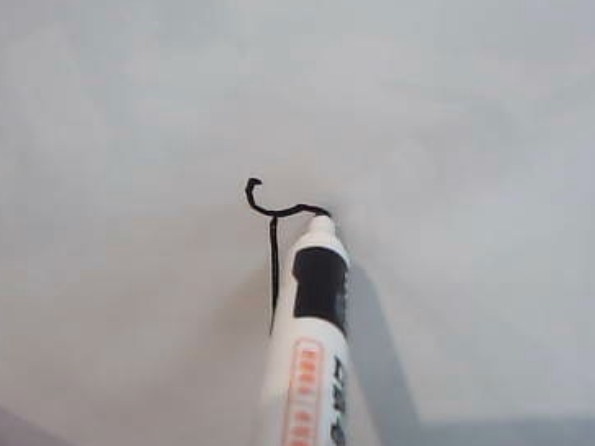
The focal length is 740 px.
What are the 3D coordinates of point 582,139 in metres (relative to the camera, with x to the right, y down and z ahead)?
(0.058, -0.017, 0.146)

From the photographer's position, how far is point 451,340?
19.3cm

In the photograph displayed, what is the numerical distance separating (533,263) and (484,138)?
0.032 meters

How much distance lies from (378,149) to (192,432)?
0.165m

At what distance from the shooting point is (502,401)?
195 mm

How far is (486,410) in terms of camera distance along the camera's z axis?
0.200 metres

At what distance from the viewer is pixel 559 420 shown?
0.187 meters

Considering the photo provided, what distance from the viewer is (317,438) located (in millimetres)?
112

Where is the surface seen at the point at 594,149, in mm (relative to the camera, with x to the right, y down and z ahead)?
(60, -15, 146)

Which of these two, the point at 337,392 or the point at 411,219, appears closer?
the point at 337,392

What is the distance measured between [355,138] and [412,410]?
0.086 meters

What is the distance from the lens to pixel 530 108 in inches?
5.88

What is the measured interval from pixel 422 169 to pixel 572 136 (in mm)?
37

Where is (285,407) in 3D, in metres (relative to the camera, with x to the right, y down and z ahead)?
(-0.002, 0.029, 0.117)

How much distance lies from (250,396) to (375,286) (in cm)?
8.4

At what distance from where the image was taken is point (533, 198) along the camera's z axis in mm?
158

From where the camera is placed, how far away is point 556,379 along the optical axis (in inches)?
7.11

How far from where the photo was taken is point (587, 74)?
14.0 cm

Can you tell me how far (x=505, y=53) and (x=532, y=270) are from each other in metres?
0.051
